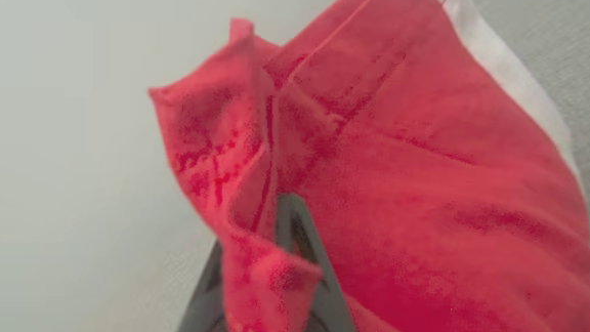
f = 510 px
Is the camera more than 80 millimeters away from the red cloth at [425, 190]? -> Yes
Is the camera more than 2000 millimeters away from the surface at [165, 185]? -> No
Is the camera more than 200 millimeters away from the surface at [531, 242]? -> No
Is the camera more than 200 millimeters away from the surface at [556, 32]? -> Yes
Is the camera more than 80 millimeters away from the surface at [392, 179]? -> Yes
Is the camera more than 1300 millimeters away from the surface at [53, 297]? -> No
